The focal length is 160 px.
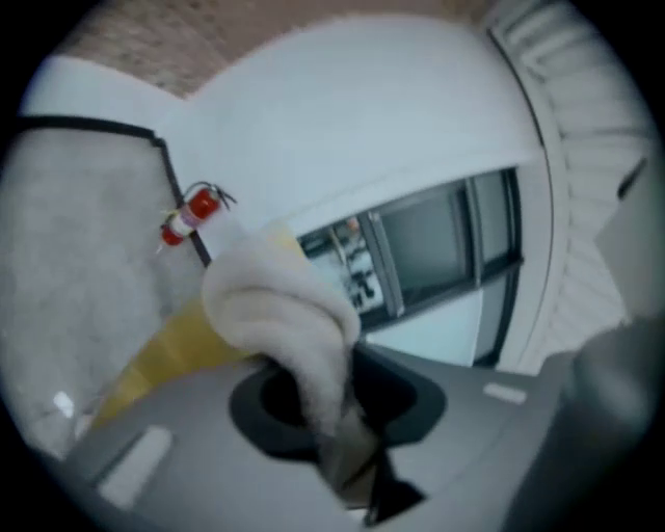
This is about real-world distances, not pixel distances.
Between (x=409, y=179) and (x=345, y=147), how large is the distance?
331mm

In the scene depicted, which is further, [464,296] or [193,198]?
[464,296]

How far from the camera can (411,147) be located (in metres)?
0.581

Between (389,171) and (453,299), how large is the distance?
1.095 metres

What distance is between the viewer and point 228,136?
0.562 meters

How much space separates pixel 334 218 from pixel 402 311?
3.050ft

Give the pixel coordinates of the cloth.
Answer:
(282,308)

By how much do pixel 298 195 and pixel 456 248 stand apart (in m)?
1.247

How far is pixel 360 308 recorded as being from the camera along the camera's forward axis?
142.3 centimetres

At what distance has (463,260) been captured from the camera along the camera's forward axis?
43.07 inches

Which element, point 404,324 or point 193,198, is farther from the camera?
point 404,324

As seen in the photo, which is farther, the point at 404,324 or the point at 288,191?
the point at 404,324

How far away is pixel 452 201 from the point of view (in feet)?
3.148

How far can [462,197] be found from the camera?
2.963 feet

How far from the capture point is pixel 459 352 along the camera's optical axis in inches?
54.13

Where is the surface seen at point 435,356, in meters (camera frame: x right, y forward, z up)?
(1.104, 1.384, -0.995)

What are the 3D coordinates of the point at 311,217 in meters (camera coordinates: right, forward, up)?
(-0.109, 0.718, 0.228)

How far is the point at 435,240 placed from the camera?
1078mm
